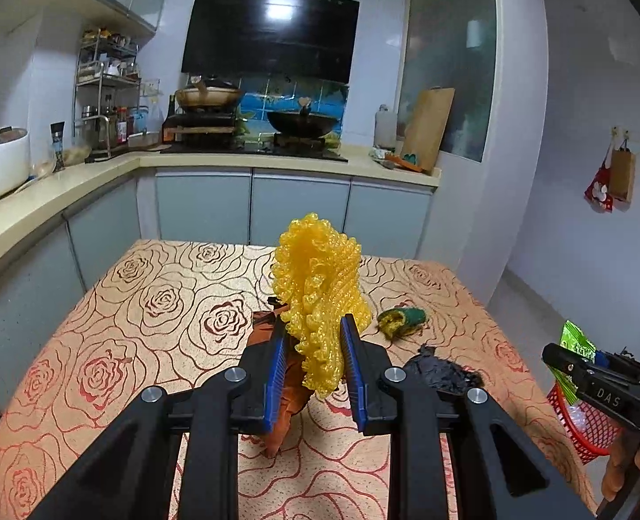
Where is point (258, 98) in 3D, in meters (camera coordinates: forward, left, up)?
(1.231, 0.316, 0.851)

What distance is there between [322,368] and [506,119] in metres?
1.019

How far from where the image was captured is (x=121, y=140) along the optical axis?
0.899m

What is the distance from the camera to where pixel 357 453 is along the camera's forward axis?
19.5 centimetres

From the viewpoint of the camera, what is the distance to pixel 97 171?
561 mm

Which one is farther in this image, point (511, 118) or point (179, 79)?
point (179, 79)

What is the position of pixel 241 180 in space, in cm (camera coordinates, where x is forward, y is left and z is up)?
(90.4, 27.4, 28.1)

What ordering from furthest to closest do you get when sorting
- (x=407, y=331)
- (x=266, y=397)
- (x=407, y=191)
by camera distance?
(x=407, y=191) > (x=407, y=331) > (x=266, y=397)

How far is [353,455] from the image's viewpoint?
19.3 centimetres

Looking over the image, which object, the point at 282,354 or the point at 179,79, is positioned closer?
the point at 282,354

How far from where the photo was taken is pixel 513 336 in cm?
136.8

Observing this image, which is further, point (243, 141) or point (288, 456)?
point (243, 141)

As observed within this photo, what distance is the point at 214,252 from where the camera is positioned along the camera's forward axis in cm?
46.7

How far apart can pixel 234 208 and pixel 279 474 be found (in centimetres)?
90.0

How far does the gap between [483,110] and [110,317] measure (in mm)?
1154

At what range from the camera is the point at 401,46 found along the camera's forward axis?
46.75 inches

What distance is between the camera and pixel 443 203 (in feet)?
3.359

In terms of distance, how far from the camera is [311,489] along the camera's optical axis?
0.525 feet

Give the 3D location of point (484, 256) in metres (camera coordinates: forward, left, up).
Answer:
(0.951, -0.657, 0.014)

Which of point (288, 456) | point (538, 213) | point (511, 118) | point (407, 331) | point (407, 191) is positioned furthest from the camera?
point (538, 213)

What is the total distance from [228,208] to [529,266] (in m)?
2.311

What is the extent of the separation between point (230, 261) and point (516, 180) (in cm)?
101.8

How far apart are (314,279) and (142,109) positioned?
1502mm
